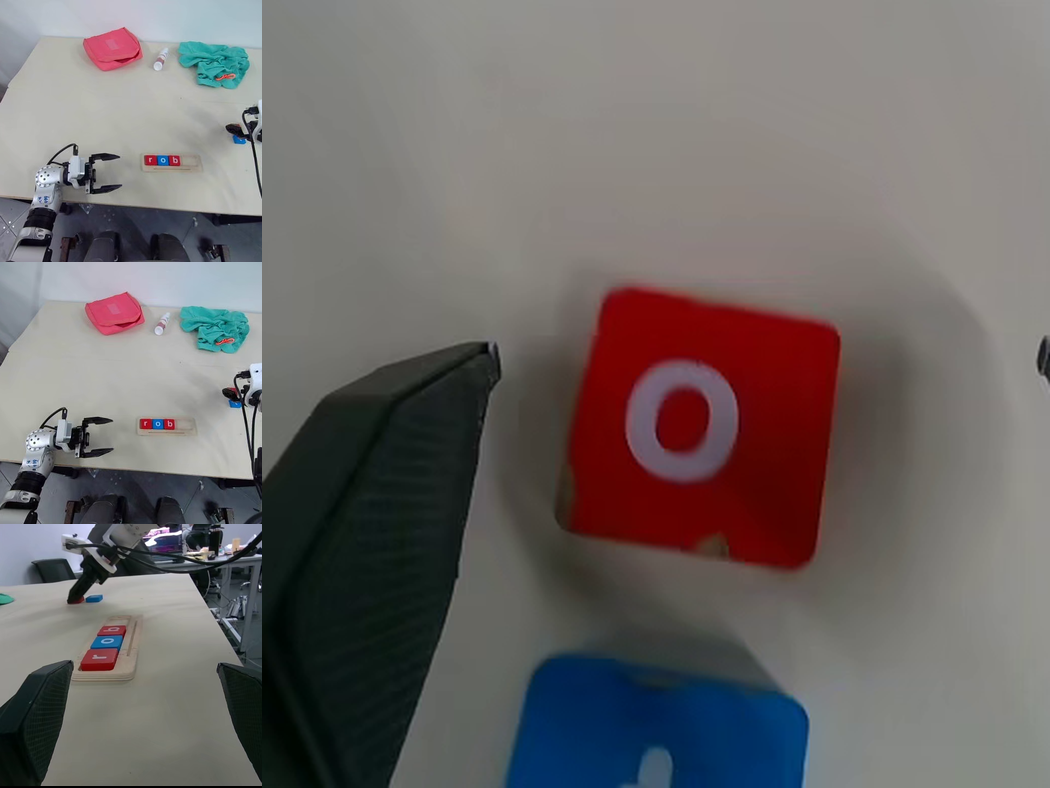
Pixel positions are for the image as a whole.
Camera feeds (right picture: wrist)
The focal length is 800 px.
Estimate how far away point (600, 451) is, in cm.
9.8
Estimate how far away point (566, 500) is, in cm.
9.7
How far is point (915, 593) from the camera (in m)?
0.10
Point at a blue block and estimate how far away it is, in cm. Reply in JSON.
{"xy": [659, 730], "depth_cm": 9.1}
